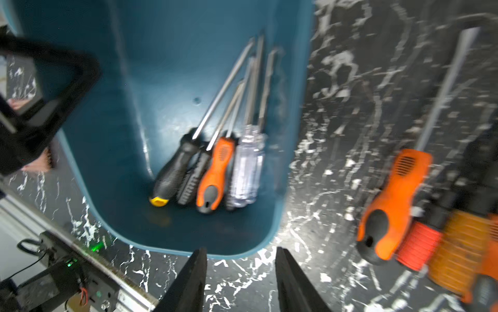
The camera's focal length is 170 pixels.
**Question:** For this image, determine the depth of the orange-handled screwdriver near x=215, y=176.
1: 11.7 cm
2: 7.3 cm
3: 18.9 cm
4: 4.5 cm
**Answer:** 3: 18.9 cm

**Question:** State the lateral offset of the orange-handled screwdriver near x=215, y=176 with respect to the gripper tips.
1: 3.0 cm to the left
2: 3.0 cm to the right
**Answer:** 1: 3.0 cm to the left

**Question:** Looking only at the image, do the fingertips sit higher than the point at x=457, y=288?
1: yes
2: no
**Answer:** 1: yes

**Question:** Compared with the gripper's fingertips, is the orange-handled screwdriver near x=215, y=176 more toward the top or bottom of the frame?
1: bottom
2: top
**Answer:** 2: top

